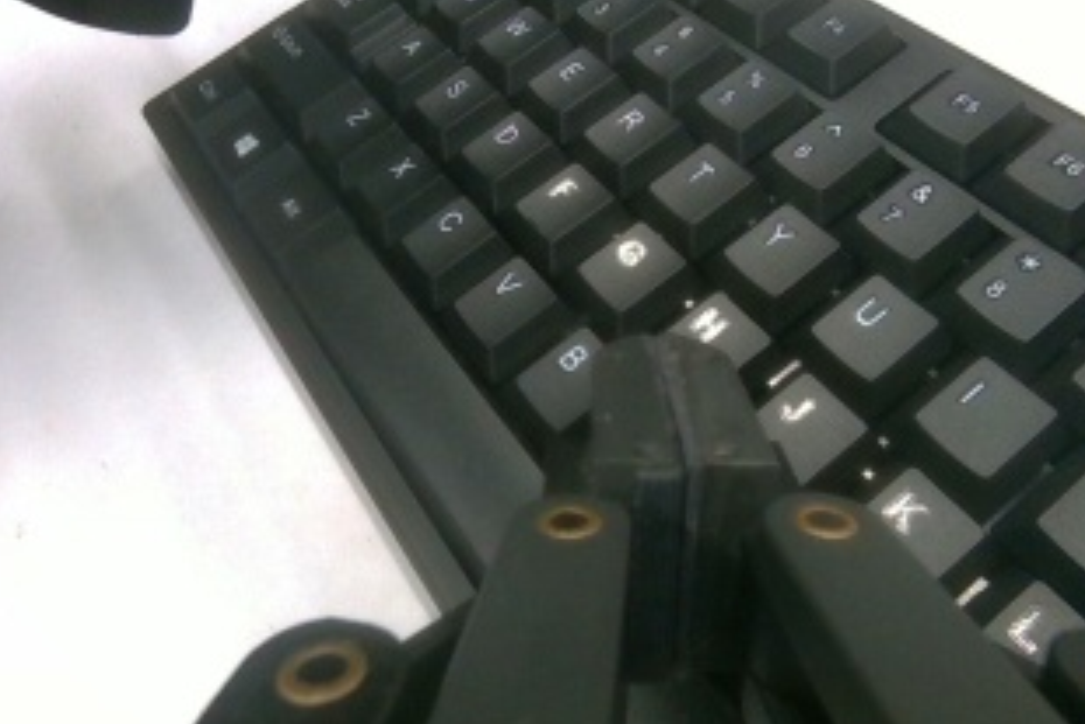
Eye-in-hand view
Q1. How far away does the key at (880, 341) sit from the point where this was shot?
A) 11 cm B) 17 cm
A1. A

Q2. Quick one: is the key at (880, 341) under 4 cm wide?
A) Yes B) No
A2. A

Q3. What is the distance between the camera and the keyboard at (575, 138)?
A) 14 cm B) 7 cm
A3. A

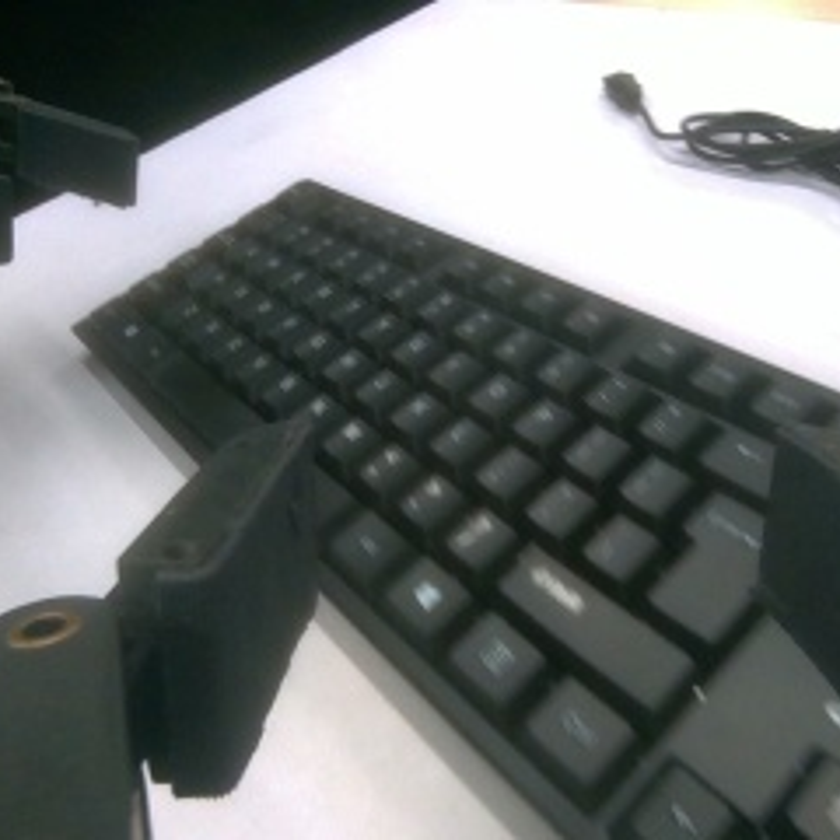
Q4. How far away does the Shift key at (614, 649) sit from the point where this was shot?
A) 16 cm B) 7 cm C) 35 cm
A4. A

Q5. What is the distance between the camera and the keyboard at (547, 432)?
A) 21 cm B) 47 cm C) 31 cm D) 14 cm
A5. A

